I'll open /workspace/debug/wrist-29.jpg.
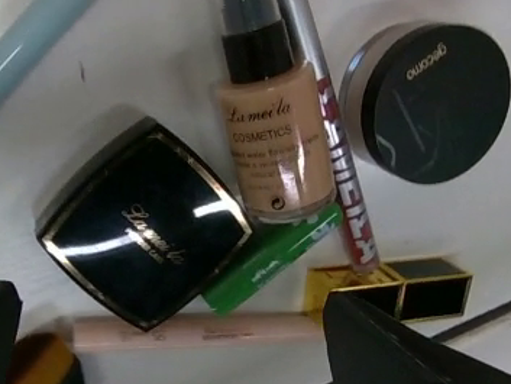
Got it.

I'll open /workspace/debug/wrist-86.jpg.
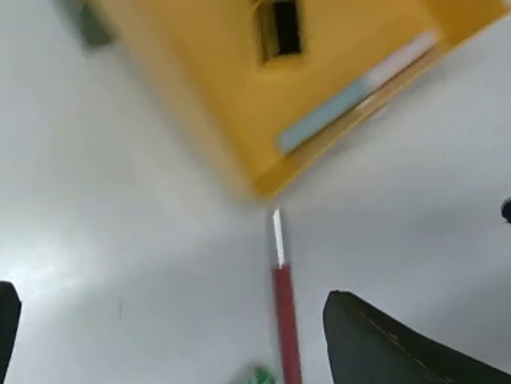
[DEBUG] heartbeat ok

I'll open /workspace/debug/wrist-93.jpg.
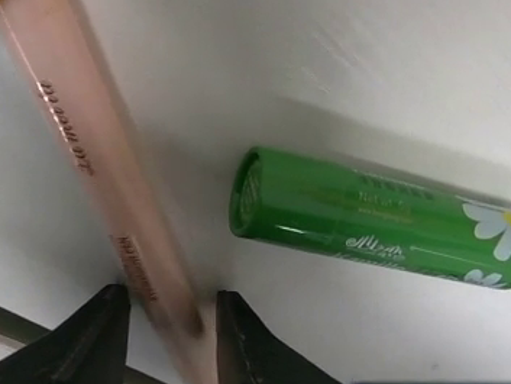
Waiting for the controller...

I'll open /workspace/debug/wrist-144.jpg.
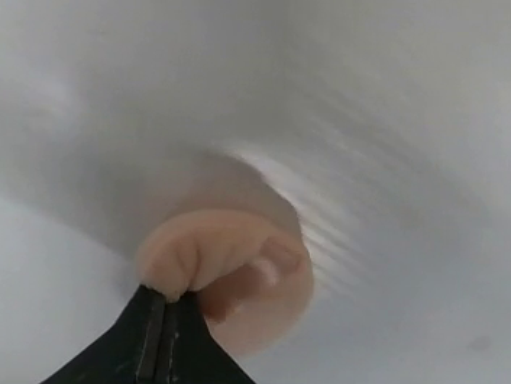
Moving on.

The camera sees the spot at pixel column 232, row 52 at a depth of 126 millimeters.
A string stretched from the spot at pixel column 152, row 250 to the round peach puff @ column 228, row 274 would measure 21 millimeters.
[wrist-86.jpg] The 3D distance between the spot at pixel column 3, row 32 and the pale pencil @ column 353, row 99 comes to 240 millimeters.
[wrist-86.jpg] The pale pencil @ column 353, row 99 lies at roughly 359 millimeters from the camera.
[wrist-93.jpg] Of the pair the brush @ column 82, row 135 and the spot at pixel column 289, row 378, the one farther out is the brush @ column 82, row 135.
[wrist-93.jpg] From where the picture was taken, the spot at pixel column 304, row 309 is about 156 millimeters away.
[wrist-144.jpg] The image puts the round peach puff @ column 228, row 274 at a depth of 148 millimeters.
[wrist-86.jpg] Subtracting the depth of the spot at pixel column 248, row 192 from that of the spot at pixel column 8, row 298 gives -158 millimeters.
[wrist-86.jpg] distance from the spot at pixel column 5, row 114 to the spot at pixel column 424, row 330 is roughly 339 millimeters
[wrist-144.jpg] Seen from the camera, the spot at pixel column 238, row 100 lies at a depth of 132 millimeters.
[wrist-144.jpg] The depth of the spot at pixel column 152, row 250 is 142 millimeters.
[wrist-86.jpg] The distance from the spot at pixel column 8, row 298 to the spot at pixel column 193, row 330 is 258 millimeters.
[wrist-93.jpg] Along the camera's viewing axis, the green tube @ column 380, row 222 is 117 millimeters out.
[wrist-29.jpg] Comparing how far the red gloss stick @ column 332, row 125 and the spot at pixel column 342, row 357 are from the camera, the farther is the red gloss stick @ column 332, row 125.
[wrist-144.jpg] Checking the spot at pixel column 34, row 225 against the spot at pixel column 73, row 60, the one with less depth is the spot at pixel column 73, row 60.
